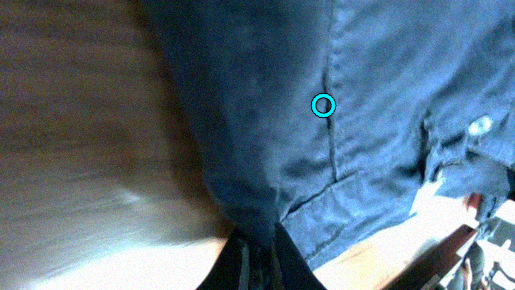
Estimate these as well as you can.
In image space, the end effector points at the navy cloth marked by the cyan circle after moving up.
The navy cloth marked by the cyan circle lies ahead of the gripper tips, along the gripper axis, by 0.030 meters.
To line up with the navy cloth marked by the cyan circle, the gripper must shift right.
